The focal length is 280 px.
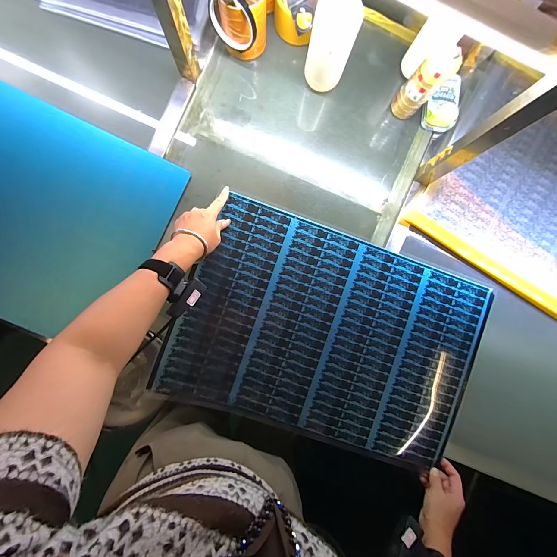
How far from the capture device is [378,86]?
22.94 inches

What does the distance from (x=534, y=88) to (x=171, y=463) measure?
68.5 cm

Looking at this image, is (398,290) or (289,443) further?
(289,443)

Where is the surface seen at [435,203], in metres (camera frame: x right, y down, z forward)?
(0.327, -0.155, 0.575)

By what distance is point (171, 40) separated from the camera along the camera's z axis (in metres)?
0.45

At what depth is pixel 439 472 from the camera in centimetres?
56.3

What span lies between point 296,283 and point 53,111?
55.7cm

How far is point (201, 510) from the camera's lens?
0.717 feet

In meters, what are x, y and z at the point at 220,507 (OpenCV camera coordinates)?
(-0.048, 0.190, 0.230)

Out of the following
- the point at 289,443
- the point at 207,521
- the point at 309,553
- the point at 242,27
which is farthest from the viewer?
the point at 289,443

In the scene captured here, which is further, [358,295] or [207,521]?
[358,295]

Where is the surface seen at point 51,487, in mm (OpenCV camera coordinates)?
(-155, 143, 190)

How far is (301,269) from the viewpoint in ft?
1.82

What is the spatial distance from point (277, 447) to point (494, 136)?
75.5cm

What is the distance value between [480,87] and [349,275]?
0.47 meters

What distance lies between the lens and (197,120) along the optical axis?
55.1 cm

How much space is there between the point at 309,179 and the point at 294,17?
274 mm

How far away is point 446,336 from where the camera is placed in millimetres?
579

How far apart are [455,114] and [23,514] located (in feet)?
2.55

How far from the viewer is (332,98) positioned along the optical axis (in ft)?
1.87

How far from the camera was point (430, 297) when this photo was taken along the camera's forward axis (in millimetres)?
579

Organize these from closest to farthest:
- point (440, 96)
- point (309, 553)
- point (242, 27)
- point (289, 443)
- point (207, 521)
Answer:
point (207, 521), point (309, 553), point (242, 27), point (440, 96), point (289, 443)
